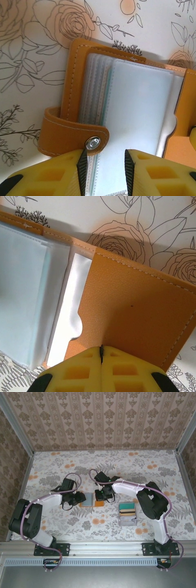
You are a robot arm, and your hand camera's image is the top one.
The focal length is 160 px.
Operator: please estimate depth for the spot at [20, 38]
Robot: 81 mm
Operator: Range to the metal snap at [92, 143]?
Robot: 89 mm
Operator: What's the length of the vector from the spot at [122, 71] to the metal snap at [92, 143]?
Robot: 45 mm
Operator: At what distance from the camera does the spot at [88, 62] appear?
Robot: 92 mm
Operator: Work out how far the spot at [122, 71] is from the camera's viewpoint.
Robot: 95 mm
